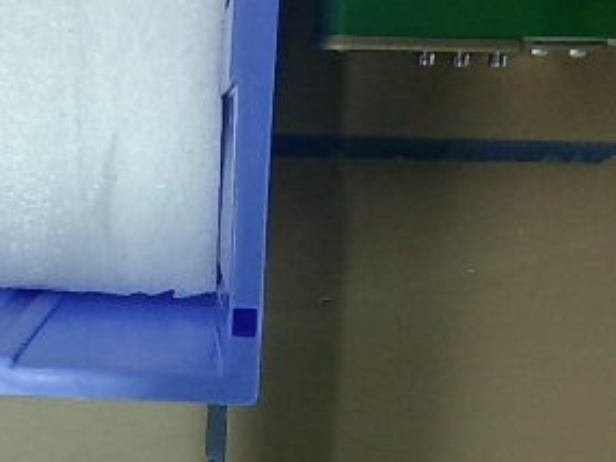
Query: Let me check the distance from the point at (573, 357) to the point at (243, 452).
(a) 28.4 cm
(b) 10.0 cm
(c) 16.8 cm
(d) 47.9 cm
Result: (c) 16.8 cm
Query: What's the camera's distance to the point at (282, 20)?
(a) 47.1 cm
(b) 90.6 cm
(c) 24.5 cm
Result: (a) 47.1 cm
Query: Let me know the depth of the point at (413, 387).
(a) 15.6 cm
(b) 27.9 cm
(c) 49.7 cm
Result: (c) 49.7 cm
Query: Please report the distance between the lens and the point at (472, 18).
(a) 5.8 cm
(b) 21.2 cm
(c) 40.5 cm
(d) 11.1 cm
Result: (c) 40.5 cm
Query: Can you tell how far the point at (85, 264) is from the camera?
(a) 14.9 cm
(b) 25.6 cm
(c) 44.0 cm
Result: (c) 44.0 cm
